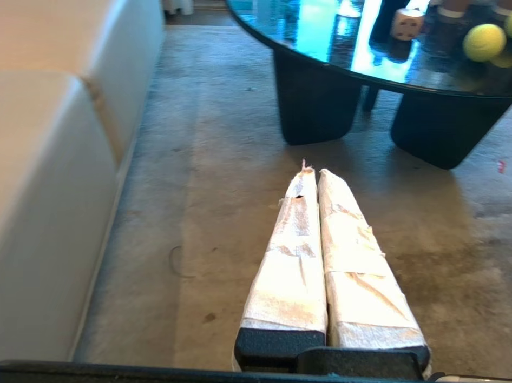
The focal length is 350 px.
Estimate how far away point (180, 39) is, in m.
1.59
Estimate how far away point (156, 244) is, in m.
0.86
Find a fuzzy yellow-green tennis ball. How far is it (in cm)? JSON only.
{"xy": [485, 38], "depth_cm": 63.8}
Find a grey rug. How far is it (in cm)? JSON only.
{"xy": [502, 242], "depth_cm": 93.4}
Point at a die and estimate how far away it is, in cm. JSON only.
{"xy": [408, 19], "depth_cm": 69.1}
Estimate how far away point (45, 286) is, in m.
0.45
